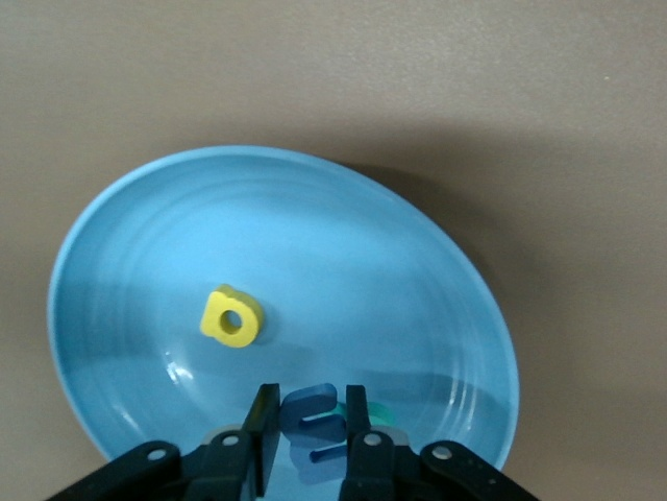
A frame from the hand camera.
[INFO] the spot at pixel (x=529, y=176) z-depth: 0.145 m
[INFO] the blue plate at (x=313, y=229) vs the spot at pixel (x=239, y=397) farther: the spot at pixel (x=239, y=397)
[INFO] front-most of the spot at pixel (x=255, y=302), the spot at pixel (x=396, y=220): the spot at pixel (x=396, y=220)
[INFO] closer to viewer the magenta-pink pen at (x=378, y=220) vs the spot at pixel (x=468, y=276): not in this picture
